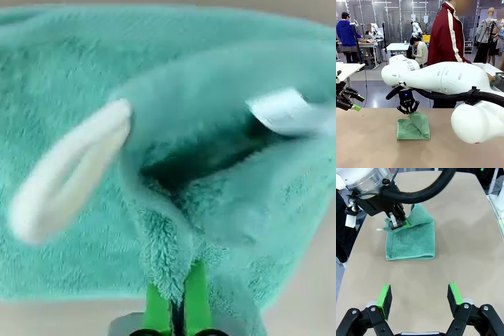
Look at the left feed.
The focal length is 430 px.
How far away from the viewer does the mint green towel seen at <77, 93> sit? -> 6.8 inches
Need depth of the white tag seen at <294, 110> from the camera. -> 6.5 inches
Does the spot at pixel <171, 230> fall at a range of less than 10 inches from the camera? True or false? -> true
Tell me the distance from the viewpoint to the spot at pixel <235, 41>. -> 6.9 inches
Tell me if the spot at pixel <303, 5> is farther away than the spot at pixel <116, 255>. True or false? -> false
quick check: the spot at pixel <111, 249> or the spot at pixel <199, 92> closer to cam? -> the spot at pixel <199, 92>
